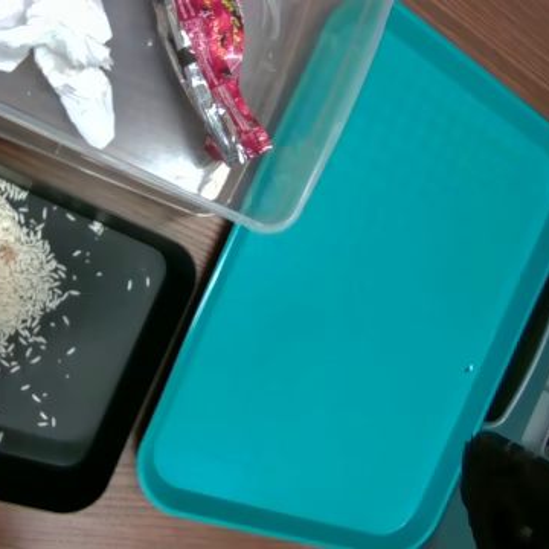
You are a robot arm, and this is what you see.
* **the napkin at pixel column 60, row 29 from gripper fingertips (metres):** 0.242
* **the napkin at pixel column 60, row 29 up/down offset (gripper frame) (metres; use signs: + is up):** 0.075
